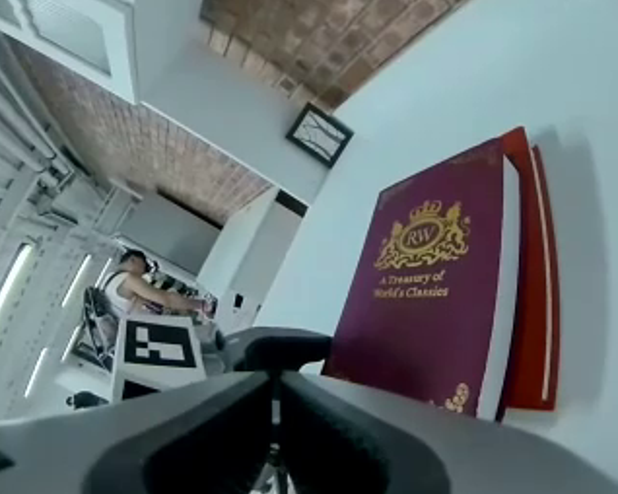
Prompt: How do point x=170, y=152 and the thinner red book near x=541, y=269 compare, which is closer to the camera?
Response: The thinner red book near x=541, y=269

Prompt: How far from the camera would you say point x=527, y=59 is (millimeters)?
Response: Approx. 297 mm

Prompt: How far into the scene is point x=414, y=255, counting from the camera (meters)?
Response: Approx. 0.239 m

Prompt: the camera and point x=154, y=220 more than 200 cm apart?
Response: Yes

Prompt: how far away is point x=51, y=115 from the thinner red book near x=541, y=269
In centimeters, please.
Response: Approx. 305.7 cm

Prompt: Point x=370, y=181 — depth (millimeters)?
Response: Approx. 559 mm

